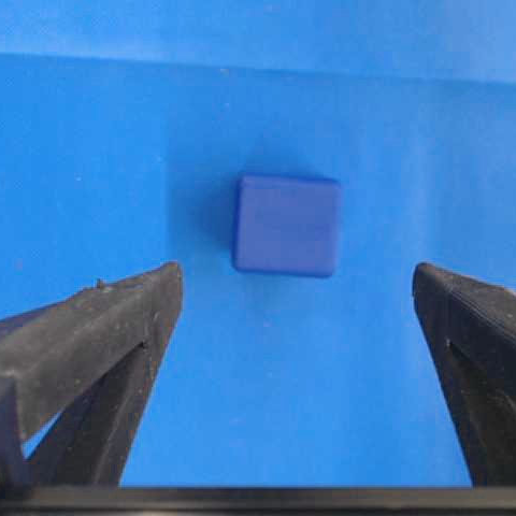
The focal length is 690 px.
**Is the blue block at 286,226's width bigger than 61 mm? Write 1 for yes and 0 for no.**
0

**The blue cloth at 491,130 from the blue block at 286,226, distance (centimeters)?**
It comes to 10.9 cm.

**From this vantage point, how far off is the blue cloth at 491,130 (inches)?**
Depth: 12.0 in.

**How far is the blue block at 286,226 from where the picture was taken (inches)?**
The depth is 10.4 in.

